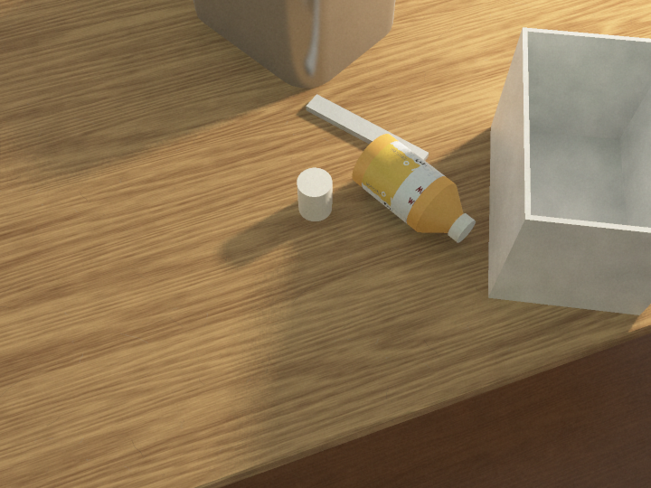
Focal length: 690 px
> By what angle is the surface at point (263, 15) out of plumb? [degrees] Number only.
0
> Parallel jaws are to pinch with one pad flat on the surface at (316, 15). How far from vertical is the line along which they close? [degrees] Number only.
90
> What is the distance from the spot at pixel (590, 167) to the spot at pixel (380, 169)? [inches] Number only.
10.3
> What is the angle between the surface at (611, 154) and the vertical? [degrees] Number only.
90
